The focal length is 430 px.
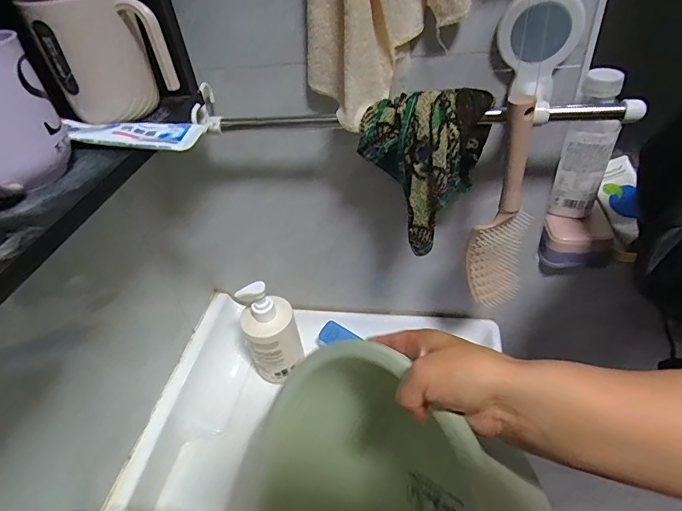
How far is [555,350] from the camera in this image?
0.670 metres

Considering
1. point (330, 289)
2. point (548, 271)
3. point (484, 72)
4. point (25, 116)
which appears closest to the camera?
point (25, 116)

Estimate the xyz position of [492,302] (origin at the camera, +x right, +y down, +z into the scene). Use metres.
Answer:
(0.190, 0.059, 0.544)

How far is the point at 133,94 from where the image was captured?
397 mm

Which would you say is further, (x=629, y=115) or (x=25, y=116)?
(x=629, y=115)

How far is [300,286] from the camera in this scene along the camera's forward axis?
2.434ft

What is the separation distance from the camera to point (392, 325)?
2.355ft

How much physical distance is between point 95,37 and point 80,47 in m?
0.015

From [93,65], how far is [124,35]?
37 millimetres

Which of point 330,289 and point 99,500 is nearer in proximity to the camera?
point 99,500

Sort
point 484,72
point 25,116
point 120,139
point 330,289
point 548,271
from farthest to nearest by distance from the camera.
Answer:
point 330,289
point 548,271
point 484,72
point 120,139
point 25,116

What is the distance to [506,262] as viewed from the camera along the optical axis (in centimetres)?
52.0

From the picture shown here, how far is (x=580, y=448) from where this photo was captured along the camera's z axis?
28.7cm

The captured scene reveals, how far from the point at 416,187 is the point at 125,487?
1.601 feet

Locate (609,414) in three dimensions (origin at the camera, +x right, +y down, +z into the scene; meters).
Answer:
(0.176, 0.104, 0.286)

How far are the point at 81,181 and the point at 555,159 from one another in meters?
0.504

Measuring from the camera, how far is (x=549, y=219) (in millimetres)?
601

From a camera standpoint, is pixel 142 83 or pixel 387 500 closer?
pixel 142 83

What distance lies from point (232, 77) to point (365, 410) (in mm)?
434

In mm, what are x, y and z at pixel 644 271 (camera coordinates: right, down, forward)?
(279, 14, 401)

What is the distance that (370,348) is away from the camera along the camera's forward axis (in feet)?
1.301

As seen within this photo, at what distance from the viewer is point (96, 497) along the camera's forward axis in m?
0.507

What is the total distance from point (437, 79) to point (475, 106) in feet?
0.281
